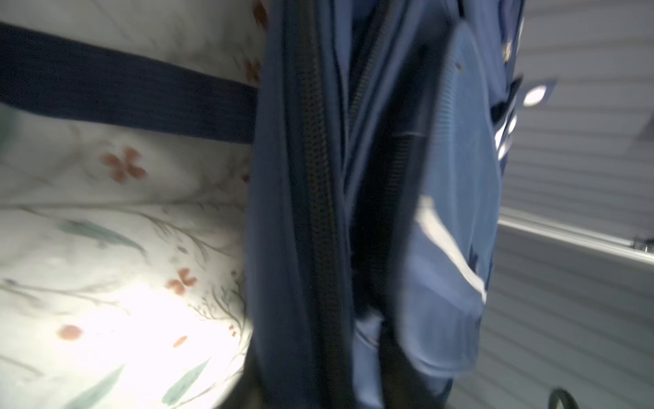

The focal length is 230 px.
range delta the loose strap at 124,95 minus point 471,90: -22 mm.
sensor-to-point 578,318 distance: 599 mm.
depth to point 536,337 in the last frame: 618 mm.
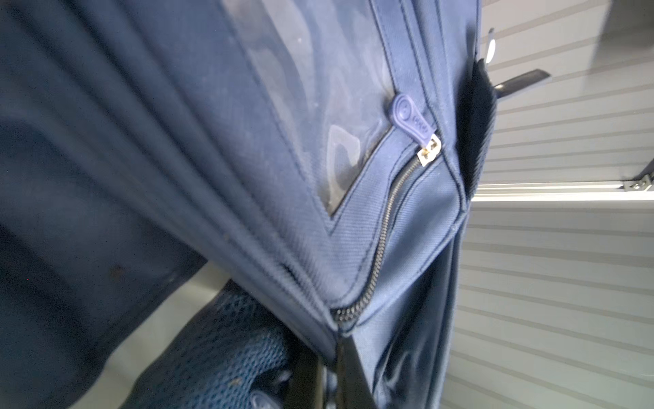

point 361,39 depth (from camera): 87 mm.
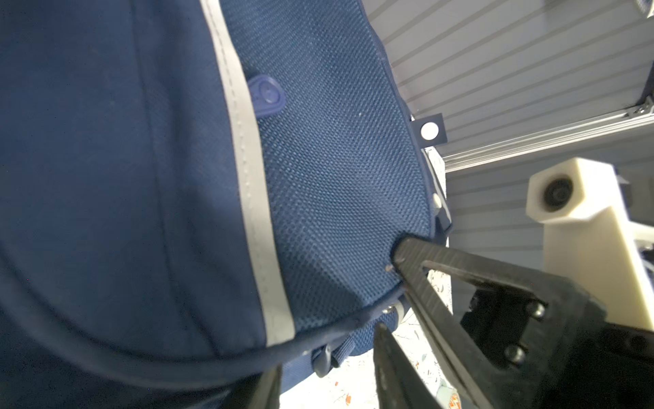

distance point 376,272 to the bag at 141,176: 96 mm.
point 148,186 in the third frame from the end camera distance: 103 mm.
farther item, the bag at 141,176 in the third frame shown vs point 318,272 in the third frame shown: Point 318,272 in the third frame shown.
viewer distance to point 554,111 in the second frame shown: 452 mm.
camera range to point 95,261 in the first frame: 95 mm.
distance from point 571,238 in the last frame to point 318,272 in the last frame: 147 mm.
